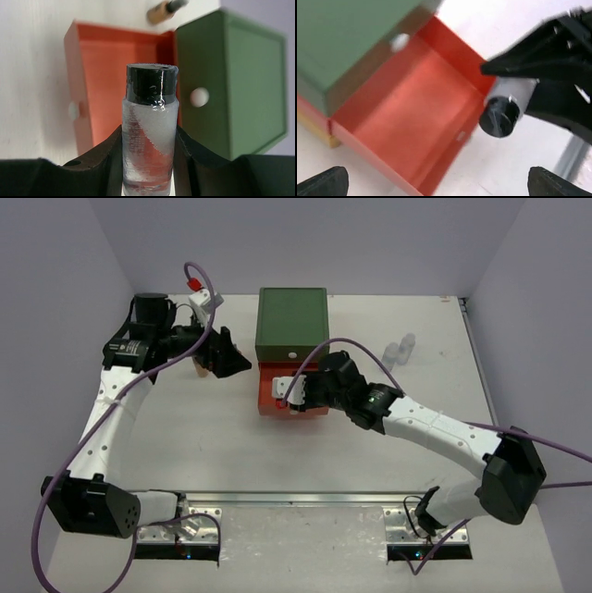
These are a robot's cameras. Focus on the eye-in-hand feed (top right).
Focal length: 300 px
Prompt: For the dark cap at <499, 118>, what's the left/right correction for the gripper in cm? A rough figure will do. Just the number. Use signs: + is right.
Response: 5

